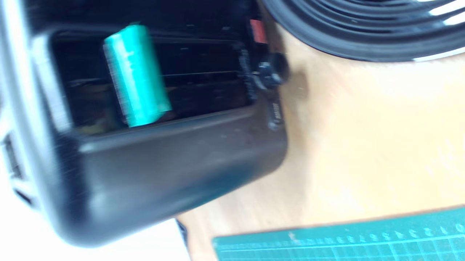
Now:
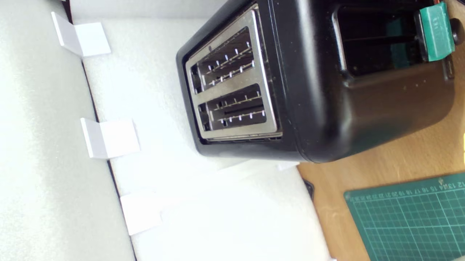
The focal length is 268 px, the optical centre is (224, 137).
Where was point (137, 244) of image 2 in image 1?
out of view
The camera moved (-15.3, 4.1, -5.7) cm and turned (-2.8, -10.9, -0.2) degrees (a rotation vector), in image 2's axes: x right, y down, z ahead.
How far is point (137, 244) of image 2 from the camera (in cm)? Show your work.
Same point in image 1: out of view, so can't triangulate
Depth by eye ≈ 39.6 cm
